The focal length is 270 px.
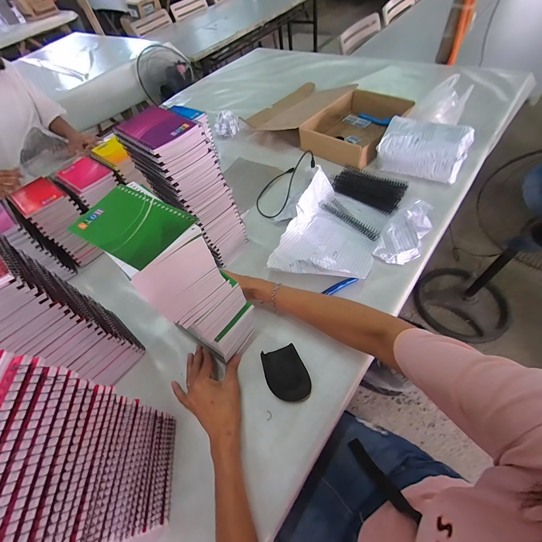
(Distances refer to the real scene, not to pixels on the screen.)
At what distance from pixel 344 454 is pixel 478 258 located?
1.114 m

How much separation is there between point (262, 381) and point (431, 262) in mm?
1315

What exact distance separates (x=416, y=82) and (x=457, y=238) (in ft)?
2.228

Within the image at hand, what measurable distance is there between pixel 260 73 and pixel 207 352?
1365 millimetres

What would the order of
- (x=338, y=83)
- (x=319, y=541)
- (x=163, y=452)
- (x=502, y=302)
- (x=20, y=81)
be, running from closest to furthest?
1. (x=163, y=452)
2. (x=319, y=541)
3. (x=20, y=81)
4. (x=338, y=83)
5. (x=502, y=302)

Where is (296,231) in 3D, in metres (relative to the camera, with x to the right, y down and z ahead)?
(0.057, -0.089, 0.598)

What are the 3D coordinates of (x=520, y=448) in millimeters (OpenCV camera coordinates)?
(189, 134, 201)

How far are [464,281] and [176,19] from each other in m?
2.738

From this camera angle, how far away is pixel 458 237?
121.1 cm

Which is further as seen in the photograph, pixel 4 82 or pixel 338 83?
pixel 338 83

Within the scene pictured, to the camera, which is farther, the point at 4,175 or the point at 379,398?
the point at 379,398

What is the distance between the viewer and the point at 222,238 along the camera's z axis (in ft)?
1.801

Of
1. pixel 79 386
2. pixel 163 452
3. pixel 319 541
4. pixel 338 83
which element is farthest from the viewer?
pixel 338 83

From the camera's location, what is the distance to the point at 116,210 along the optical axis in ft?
0.987

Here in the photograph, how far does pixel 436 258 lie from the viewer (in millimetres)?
1386

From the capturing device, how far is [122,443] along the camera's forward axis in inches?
11.78

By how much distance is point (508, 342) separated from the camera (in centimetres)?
105.0

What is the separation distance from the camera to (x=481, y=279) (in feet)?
4.009

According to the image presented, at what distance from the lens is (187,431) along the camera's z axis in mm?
416

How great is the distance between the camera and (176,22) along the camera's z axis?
2.079 m

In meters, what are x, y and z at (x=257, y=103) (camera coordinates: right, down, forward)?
(-0.060, -0.765, 1.211)

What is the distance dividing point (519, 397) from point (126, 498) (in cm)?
39.9

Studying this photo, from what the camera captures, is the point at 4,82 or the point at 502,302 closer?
the point at 4,82
